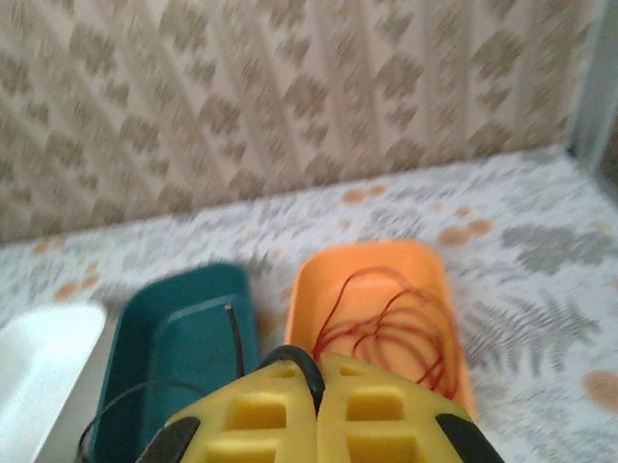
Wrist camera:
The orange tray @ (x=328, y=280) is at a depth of 46.7 centimeters.
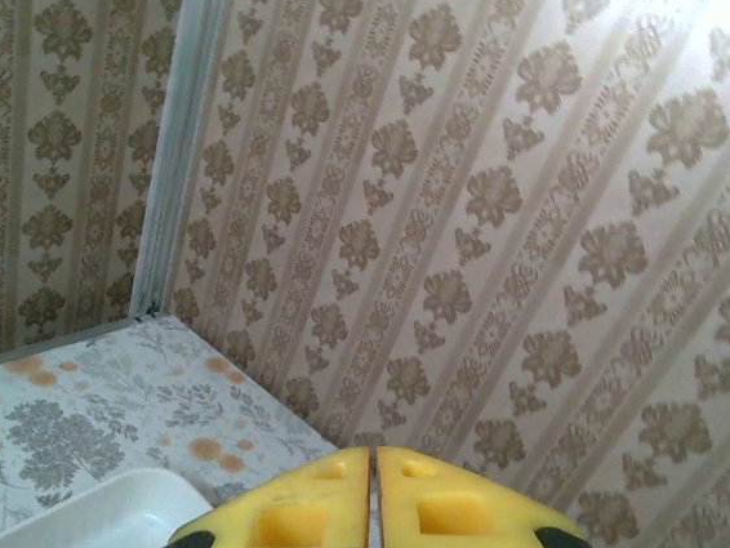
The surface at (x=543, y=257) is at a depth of 55.7 centimeters.
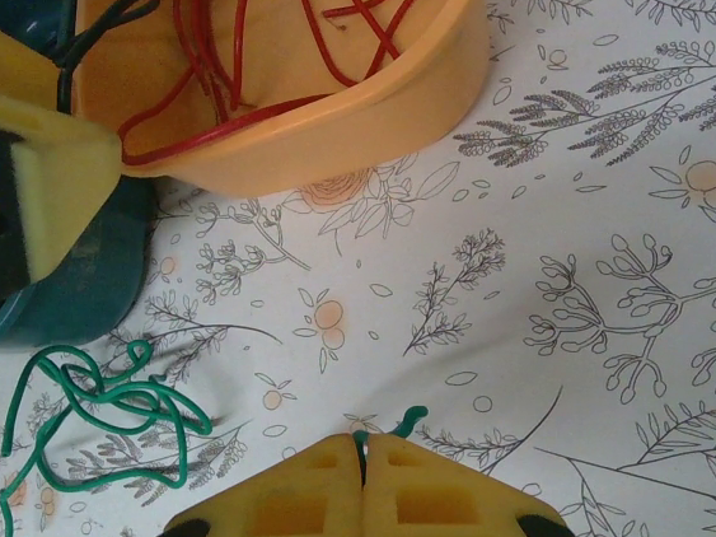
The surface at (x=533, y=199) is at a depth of 17.8 centimeters.
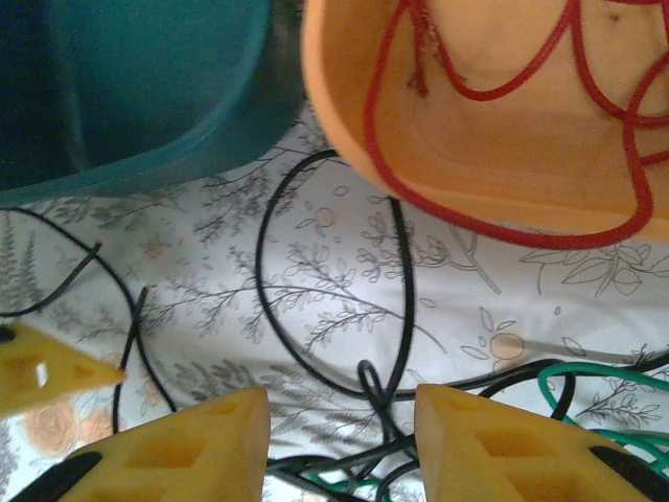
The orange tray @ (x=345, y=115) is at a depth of 11.8 centimeters.
